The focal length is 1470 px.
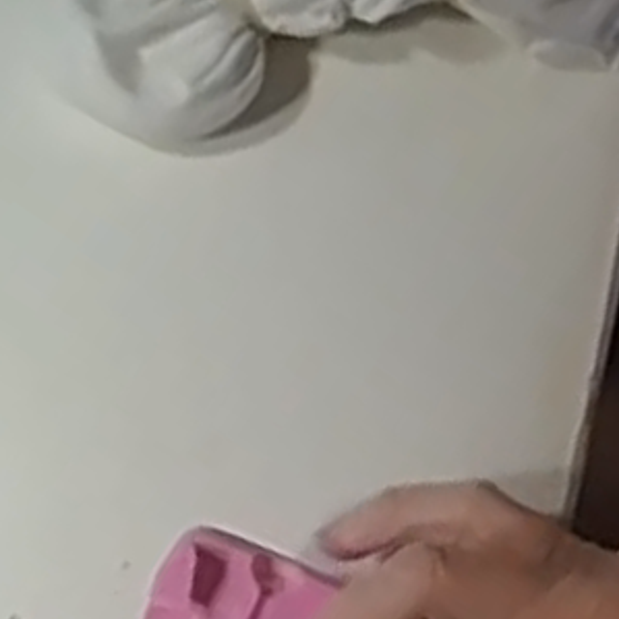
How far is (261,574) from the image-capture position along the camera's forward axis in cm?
32.3

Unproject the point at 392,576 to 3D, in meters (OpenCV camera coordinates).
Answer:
(0.017, 0.056, 0.304)

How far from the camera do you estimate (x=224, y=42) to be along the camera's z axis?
0.384 metres

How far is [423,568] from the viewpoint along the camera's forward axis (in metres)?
0.303

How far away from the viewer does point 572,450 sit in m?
0.371

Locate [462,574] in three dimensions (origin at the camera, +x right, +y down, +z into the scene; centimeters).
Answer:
(3.2, 5.5, 30.2)

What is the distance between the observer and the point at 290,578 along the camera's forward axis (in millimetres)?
323

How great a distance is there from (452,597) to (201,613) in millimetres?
58

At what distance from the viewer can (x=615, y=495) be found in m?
0.506

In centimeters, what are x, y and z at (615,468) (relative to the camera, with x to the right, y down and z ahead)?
(10.8, 5.6, 50.8)

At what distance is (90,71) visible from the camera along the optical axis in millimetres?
383

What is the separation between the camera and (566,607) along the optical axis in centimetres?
29.7

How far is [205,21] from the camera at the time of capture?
381 mm
